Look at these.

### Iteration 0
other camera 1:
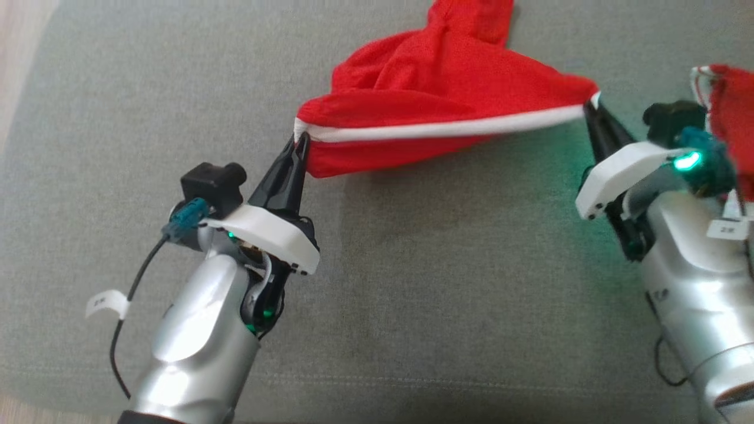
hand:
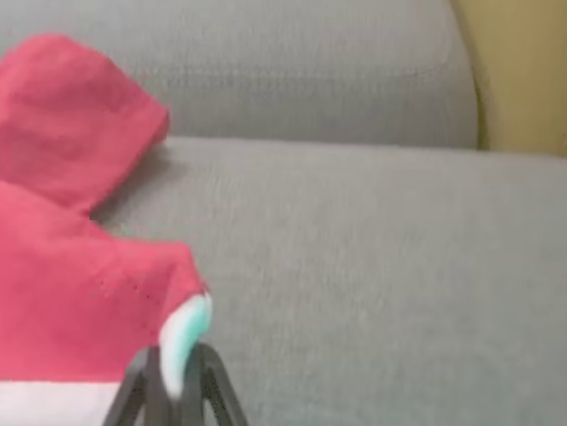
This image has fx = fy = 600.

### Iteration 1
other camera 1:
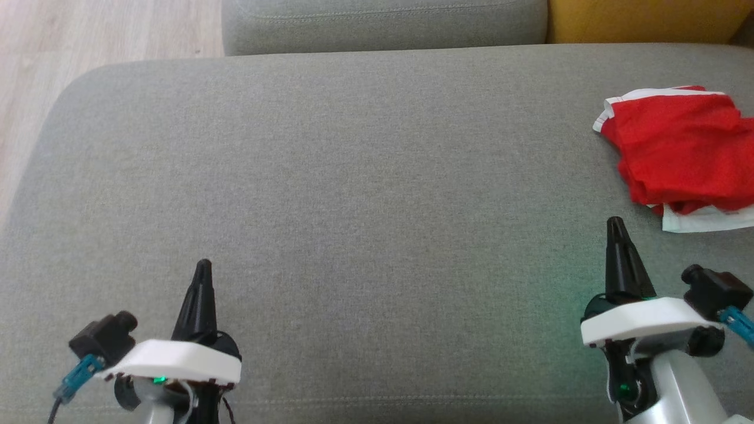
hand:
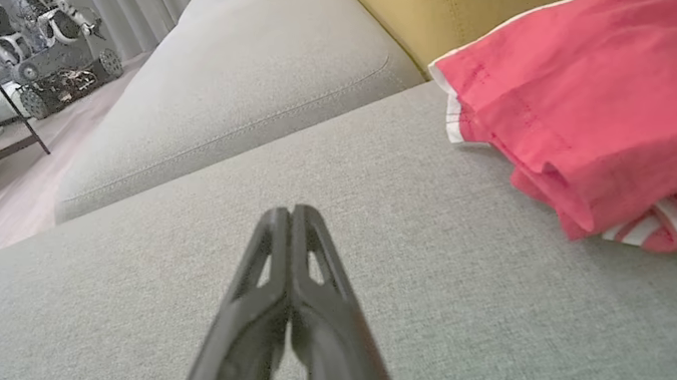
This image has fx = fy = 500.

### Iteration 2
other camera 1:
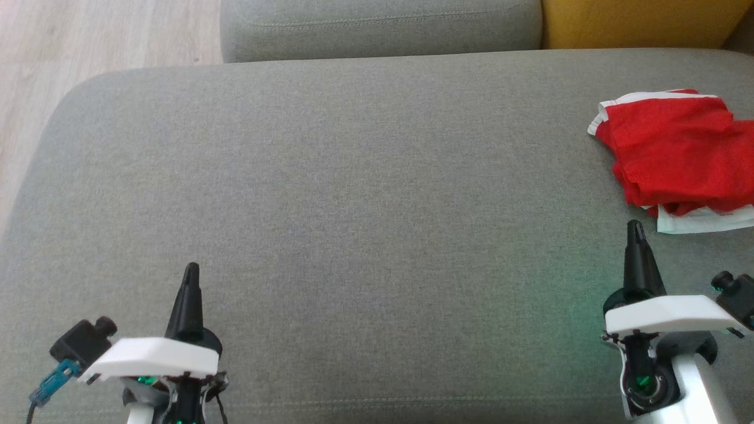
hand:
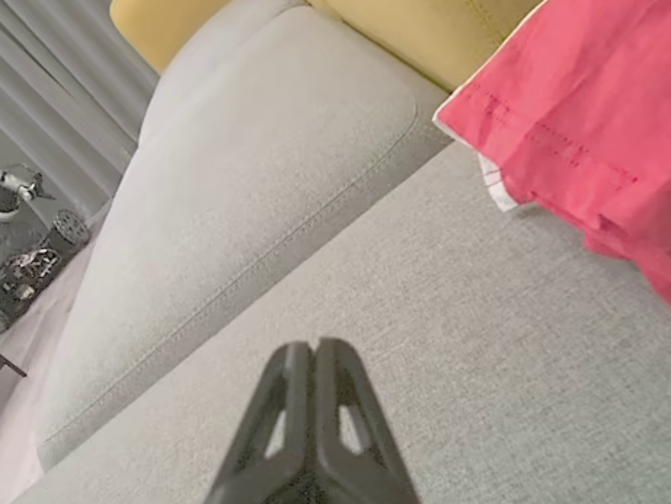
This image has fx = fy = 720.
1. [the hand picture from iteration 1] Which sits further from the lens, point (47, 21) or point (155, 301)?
Point (47, 21)
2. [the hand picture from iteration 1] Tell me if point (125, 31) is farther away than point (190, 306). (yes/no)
Yes
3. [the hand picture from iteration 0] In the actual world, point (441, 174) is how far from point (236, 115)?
0.216m
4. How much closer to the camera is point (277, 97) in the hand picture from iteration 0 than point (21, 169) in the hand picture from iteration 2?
3.051m
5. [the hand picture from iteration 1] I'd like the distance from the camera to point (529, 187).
0.248m
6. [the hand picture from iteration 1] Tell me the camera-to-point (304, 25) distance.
0.833m
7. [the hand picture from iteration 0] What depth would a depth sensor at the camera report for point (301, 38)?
0.491m
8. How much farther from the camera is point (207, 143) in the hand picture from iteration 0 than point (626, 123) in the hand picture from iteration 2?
0.090m
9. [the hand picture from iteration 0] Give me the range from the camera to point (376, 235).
0.246m
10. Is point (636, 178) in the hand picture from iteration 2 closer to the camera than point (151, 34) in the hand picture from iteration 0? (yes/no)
Yes
